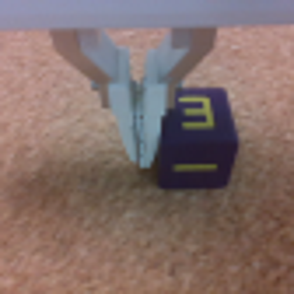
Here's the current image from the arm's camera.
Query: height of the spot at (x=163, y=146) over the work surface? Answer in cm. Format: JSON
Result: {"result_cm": 2.4}
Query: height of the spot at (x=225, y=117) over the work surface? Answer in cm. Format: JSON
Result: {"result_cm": 2.8}
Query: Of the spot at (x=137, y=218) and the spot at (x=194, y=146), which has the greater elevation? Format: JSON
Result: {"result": "spot at (x=194, y=146)"}
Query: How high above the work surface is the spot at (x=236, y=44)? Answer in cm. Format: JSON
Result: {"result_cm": 0.0}
